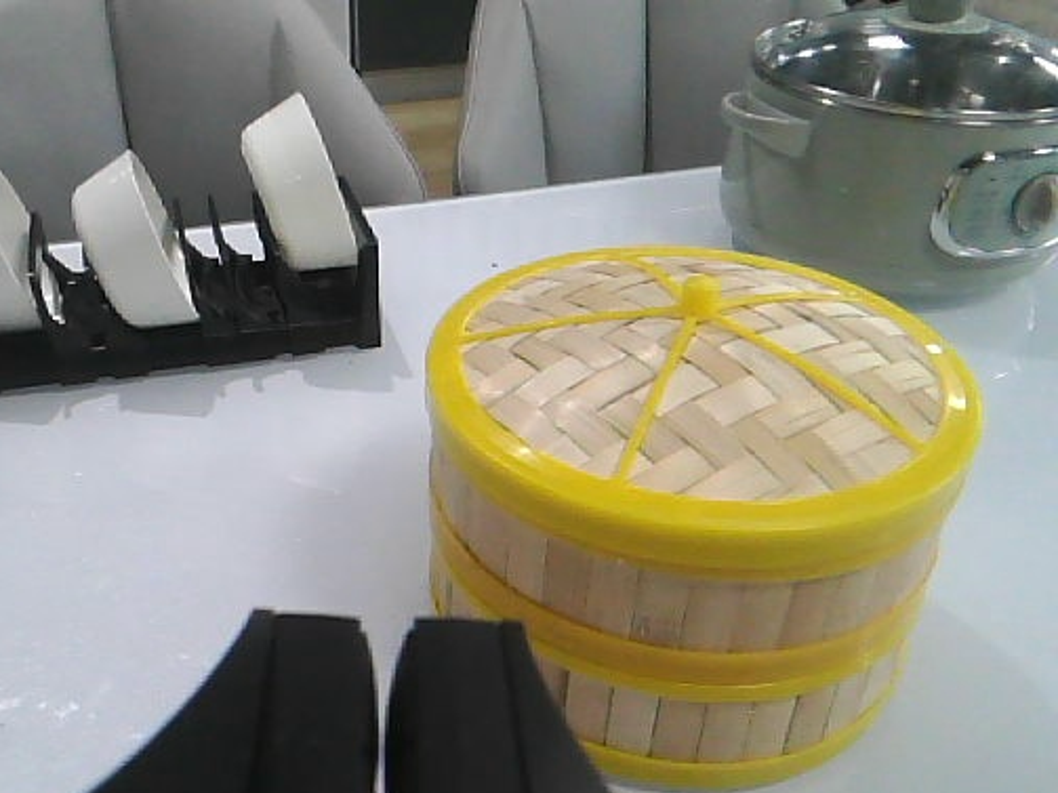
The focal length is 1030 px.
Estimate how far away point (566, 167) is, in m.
1.075
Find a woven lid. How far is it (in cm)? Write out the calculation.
Location: (682, 409)
Edge pixels: (430, 367), (970, 450)
Span in the image = √((970 − 430)² + (450 − 367)²) = 546 px
Actual span ≈ 20.5 cm
Depth = focal length × actual span ÷ span in the image = 1030 × 20.5 ÷ 546 = 38.7 cm
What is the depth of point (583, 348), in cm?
41.5
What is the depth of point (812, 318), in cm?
43.3
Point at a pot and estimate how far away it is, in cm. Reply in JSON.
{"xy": [892, 163], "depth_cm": 68.5}
